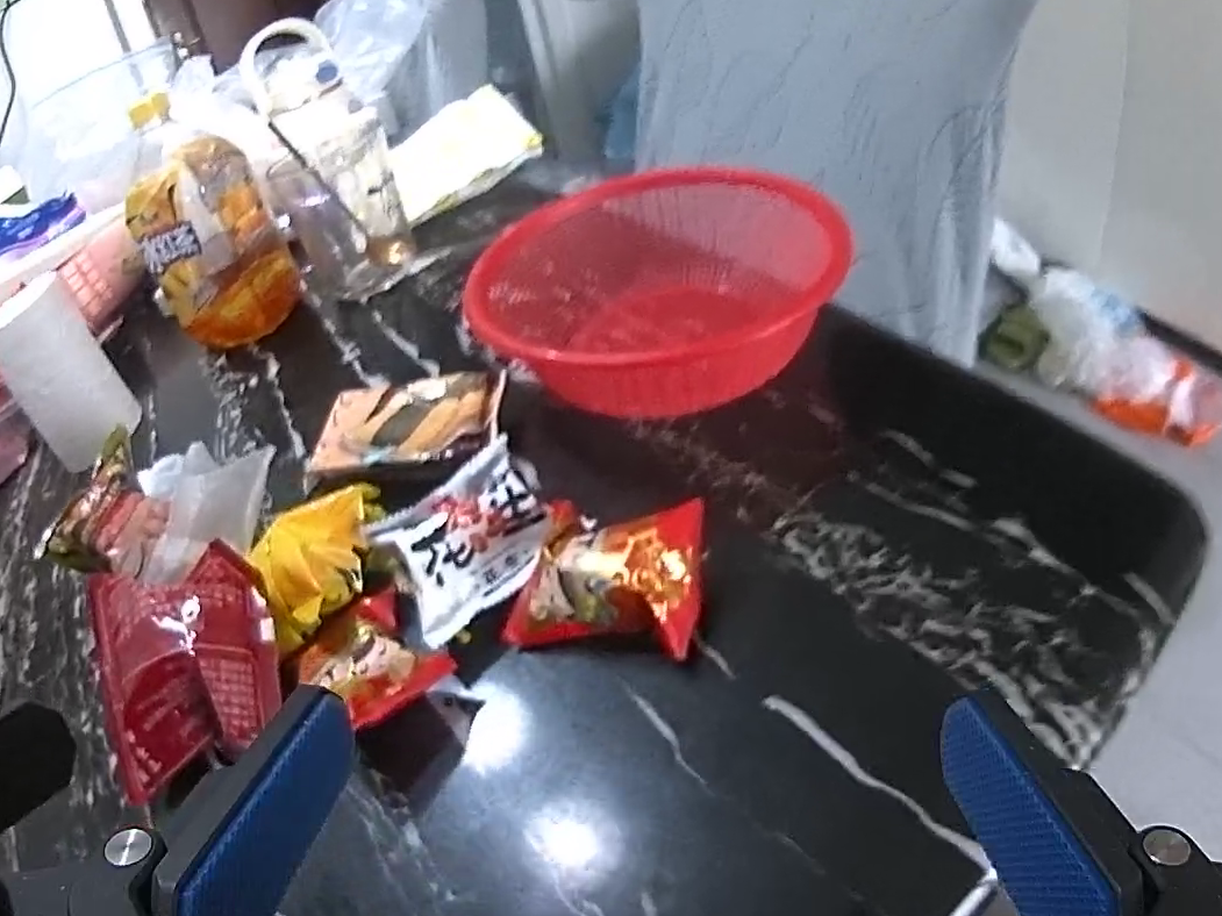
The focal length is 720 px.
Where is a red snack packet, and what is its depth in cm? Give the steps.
Pixel: (627, 579)
Opposite edges: (538, 567), (701, 581)
Size in the image = sqrt((701 - 538)**2 + (581 - 567)**2) = 164 px
Actual size ~ 5.4 cm
Distance = focal length * actual size / size in the image = 720 * 5.4 / 164 = 23.7 cm
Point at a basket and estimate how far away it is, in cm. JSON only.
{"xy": [652, 295], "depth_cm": 38.8}
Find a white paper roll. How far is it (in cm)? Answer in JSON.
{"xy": [58, 374], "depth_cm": 35.3}
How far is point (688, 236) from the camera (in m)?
0.387
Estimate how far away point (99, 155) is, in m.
0.545
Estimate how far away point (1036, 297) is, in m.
1.290
